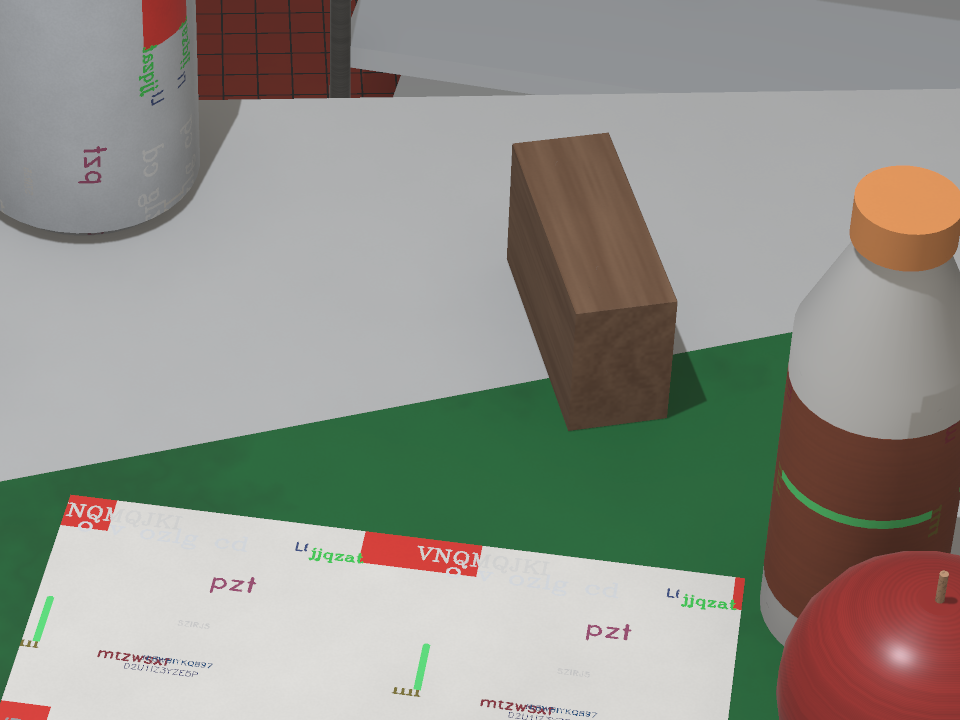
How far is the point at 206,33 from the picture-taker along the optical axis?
7.951 feet

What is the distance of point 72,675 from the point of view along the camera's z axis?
101.0 cm

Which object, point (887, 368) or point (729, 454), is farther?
point (729, 454)

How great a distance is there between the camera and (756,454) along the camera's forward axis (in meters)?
1.091

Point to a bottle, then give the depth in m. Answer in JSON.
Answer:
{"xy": [870, 397], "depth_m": 0.950}

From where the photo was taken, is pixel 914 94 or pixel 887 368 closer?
pixel 887 368

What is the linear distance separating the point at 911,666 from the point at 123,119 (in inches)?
13.66

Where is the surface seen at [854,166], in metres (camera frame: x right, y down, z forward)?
(0.131, -0.068, 1.204)

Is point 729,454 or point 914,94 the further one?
point 914,94

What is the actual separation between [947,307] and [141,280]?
31.4 cm

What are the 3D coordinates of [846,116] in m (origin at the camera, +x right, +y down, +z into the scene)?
(0.131, -0.087, 1.225)

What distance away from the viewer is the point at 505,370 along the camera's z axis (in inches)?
44.02

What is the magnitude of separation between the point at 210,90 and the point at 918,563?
1475mm

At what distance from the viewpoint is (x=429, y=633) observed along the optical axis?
40.44 inches

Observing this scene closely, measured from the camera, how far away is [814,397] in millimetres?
962

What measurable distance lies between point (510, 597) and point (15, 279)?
21.8cm

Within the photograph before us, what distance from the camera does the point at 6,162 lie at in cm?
114.3

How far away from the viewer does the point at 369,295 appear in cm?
114.4
